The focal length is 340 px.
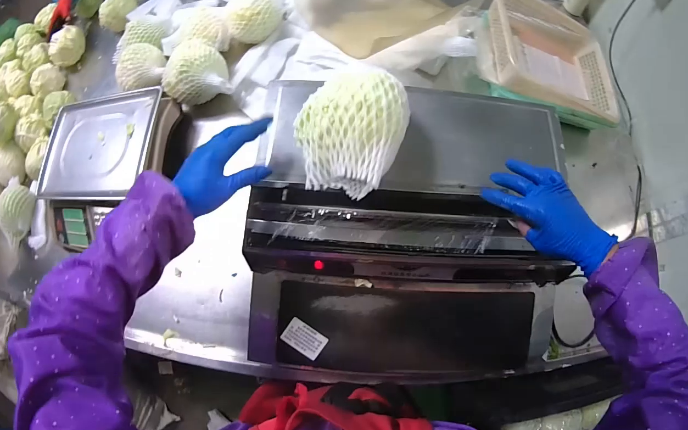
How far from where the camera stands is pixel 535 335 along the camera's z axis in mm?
454

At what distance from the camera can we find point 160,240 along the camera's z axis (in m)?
0.302

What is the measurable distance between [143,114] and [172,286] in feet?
1.138

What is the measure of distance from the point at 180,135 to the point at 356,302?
0.507 metres

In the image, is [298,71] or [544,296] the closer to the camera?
[544,296]

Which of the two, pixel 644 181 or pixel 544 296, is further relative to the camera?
pixel 644 181

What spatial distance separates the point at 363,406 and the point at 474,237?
0.880 ft

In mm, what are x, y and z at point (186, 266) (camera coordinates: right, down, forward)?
(-303, 103, 600)

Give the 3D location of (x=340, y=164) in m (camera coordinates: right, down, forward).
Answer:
(-0.004, -0.054, 0.358)

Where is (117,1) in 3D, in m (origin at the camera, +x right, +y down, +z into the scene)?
(-0.653, -0.604, 0.663)

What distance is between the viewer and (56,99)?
1.928 feet

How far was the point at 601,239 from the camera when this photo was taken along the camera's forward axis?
0.305m

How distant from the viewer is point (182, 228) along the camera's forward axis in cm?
32.2

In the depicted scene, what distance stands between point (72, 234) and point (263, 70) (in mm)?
569

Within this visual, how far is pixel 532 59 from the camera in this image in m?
0.603

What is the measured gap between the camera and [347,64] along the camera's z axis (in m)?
0.599

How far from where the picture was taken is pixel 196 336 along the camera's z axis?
0.564 m

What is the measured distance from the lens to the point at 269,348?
0.470 m

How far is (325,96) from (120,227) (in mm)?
262

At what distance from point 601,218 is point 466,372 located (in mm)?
476
